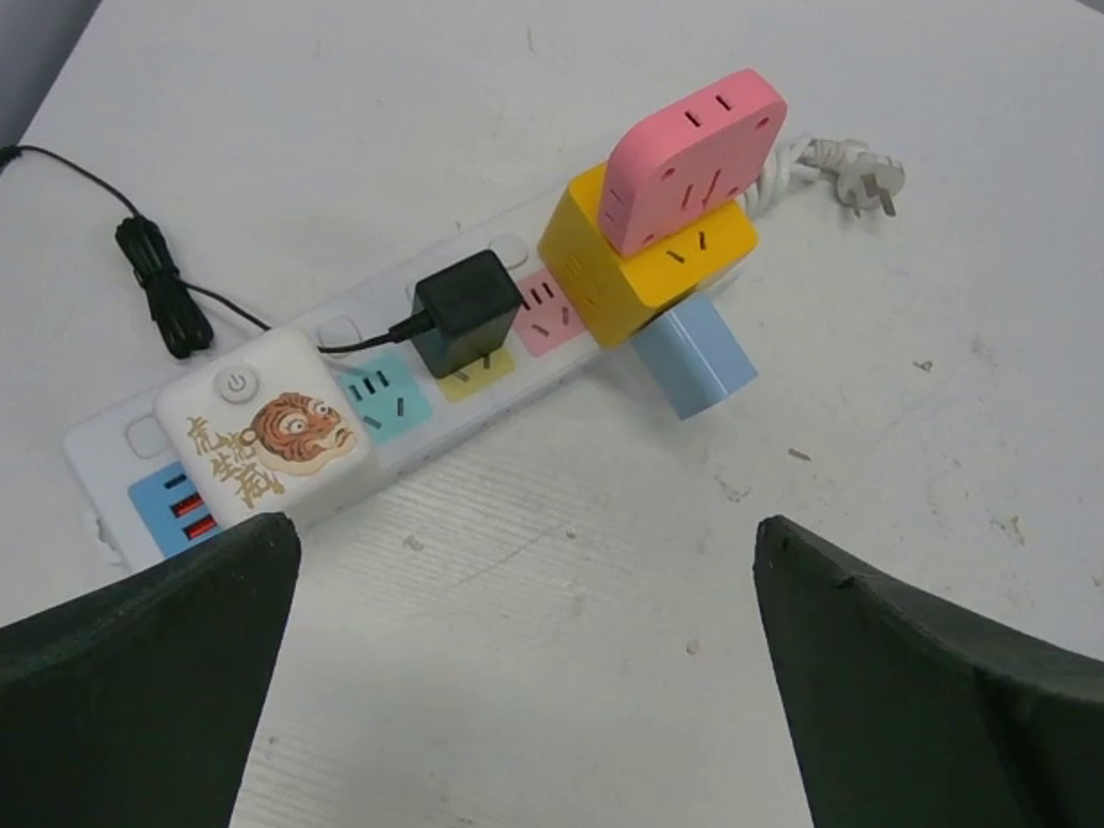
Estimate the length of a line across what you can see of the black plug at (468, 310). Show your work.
Real size ≈ 4.2 cm
Edges: (413, 338), (514, 287)
Apparent size = √((514 - 413)² + (338 - 287)²) = 113 px
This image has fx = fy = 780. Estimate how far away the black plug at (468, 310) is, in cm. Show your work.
Depth = focal length × real size / apparent size = 780 × 4.2 / 113 = 29.0 cm
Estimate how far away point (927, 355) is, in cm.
41.7
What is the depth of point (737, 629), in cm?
36.6
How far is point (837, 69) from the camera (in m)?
0.445
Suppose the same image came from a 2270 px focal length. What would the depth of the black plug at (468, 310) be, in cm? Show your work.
Depth = focal length × real size / apparent size = 2270 × 4.2 / 113 = 84.4 cm
